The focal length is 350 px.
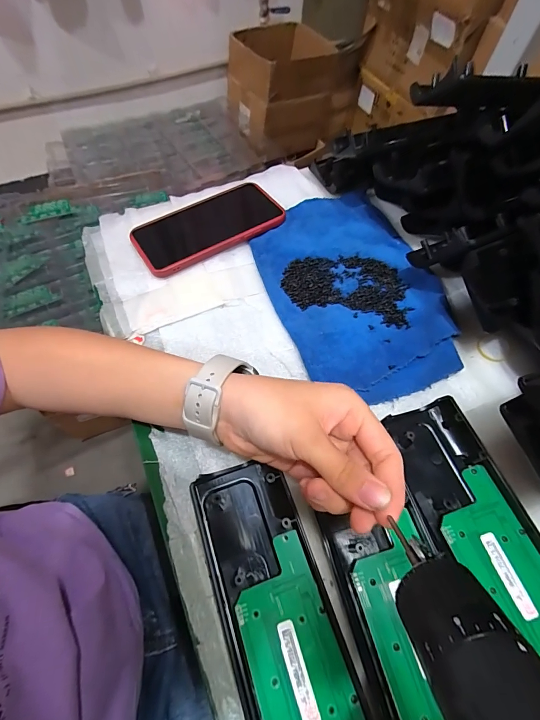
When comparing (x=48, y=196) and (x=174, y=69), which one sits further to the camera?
(x=174, y=69)

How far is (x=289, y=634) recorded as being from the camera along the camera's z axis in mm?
225

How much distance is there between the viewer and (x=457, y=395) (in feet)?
1.043

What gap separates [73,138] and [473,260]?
5.035ft

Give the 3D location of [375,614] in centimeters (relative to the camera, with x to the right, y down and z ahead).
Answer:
(6.7, 16.2, 23.5)

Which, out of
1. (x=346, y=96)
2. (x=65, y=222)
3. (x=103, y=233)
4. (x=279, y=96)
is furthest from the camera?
(x=346, y=96)

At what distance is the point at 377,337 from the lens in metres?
0.335

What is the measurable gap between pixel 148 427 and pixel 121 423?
875 millimetres

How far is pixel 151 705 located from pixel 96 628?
0.095 m

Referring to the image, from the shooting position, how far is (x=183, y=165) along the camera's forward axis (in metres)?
1.258

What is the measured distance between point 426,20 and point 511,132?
1.242 metres

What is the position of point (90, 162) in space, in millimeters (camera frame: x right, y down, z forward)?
(-672, -741, 1271)

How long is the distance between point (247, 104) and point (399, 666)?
64.87 inches

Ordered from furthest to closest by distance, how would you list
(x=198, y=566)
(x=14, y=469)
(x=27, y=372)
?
(x=14, y=469) > (x=27, y=372) > (x=198, y=566)

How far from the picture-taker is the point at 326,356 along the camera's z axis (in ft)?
1.056

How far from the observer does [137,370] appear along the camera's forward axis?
252 millimetres

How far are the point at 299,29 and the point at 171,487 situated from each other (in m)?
1.697

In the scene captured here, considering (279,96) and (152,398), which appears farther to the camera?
(279,96)

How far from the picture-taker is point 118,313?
0.347m

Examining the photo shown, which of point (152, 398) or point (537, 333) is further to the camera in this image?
point (537, 333)

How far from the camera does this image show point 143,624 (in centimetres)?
36.9

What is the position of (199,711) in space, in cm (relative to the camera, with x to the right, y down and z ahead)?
(-6.5, 31.9, 33.2)

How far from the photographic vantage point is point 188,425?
23.0 cm
